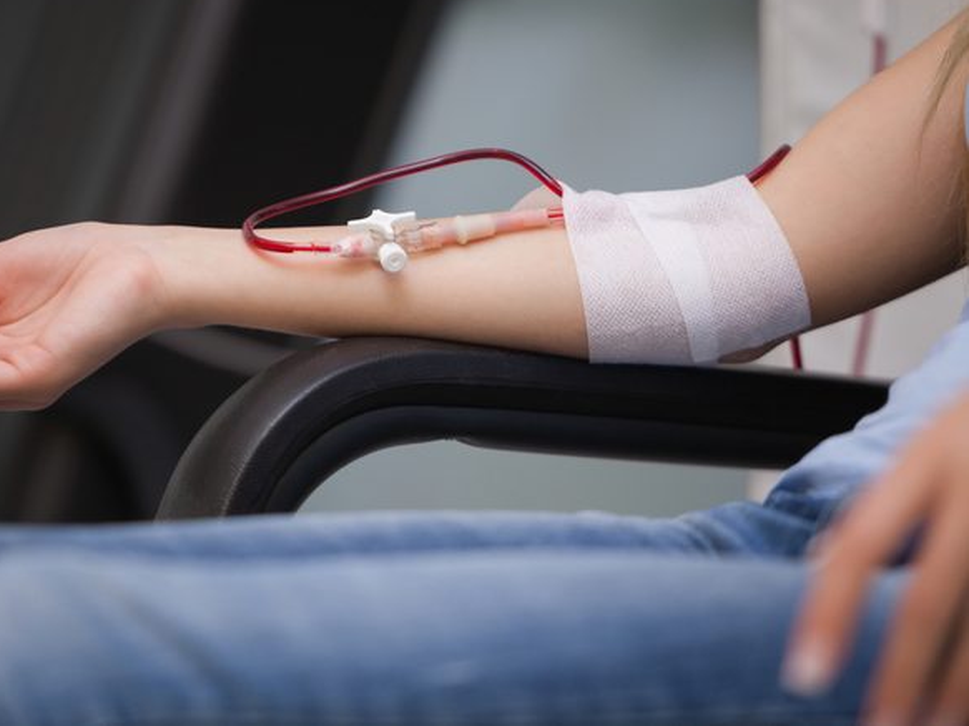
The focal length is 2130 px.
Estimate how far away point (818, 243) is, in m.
0.874
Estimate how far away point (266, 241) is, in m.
0.872
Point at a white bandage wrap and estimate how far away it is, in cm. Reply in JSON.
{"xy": [682, 273], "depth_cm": 86.6}
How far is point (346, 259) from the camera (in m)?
0.869
